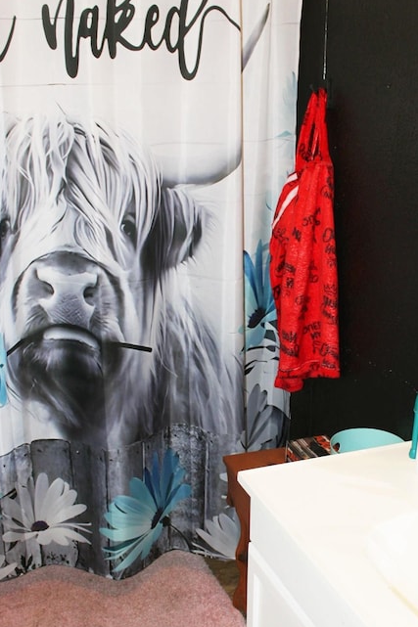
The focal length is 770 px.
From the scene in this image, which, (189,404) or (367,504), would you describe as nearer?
(367,504)

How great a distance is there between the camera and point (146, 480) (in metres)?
2.56

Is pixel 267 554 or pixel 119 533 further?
pixel 119 533

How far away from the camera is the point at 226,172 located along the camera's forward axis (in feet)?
7.67

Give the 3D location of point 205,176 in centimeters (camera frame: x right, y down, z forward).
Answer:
(-1, -41, 234)

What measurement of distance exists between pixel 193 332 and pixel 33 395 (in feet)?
1.75

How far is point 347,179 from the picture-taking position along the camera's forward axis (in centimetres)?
219

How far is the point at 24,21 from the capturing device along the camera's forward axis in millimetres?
2123

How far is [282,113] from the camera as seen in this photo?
2377mm

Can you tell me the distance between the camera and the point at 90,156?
2247mm

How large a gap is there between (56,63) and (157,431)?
1161mm

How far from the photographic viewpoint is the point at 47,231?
2.28 meters

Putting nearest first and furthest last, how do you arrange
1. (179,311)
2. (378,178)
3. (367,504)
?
(367,504)
(378,178)
(179,311)

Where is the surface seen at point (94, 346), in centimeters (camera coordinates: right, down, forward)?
(-35, 10, 240)

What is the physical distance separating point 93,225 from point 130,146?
25 cm

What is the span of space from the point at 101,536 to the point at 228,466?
1.70 ft

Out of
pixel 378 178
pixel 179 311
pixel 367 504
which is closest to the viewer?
pixel 367 504

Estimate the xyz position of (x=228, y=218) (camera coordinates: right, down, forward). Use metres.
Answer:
(0.06, -0.29, 2.36)

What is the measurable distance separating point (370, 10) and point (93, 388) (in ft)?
4.44

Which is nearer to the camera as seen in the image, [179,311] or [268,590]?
[268,590]

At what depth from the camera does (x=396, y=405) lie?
2.04m

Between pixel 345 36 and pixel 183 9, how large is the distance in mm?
458

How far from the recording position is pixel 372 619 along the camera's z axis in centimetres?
122
